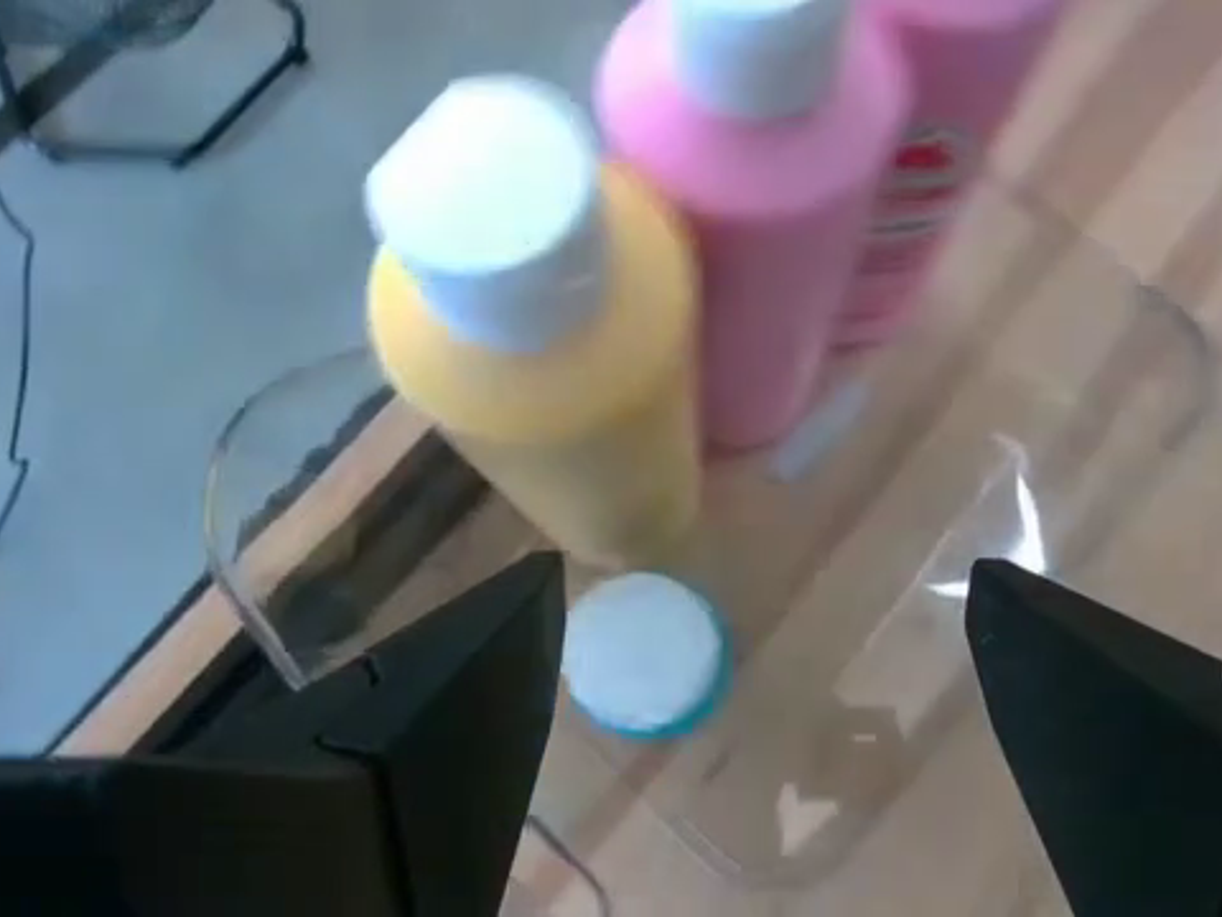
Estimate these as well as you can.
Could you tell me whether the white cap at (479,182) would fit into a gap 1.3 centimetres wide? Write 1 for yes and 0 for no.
0
